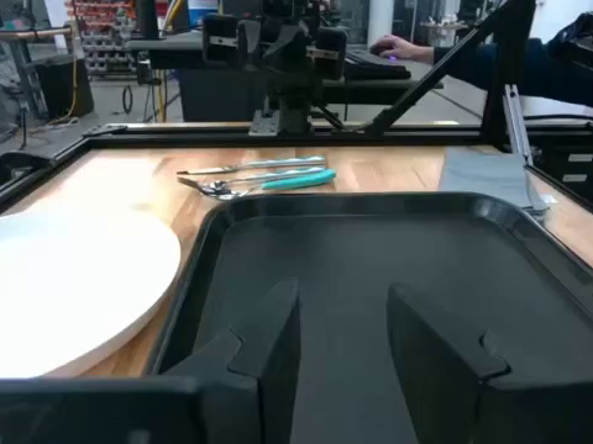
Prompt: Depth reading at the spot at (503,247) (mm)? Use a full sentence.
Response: The picture puts the spot at (503,247) at a depth of 392 millimeters.

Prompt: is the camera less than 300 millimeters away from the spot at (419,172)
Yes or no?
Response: No.

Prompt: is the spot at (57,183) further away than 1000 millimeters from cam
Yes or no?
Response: No.

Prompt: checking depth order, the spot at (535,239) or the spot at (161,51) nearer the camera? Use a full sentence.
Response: From the camera's viewpoint, the closer of the spot at (535,239) and the spot at (161,51) is the spot at (535,239).

